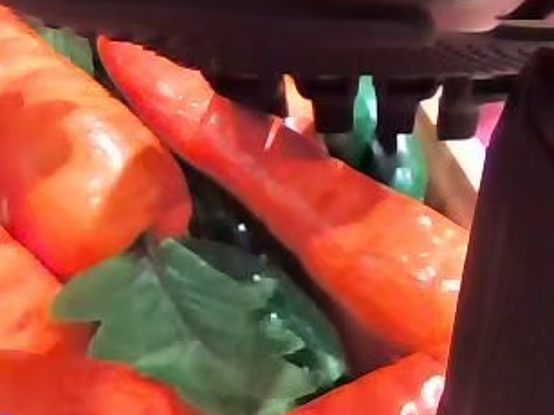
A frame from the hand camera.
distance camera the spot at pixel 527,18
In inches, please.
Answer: 2.2 in
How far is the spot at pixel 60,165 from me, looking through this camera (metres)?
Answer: 0.126 m
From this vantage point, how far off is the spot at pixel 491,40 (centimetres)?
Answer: 6.3 cm
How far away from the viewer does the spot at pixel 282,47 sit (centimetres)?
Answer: 7.1 cm
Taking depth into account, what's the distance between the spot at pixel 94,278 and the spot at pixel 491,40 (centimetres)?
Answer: 8.7 cm
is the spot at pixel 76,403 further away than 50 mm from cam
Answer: yes
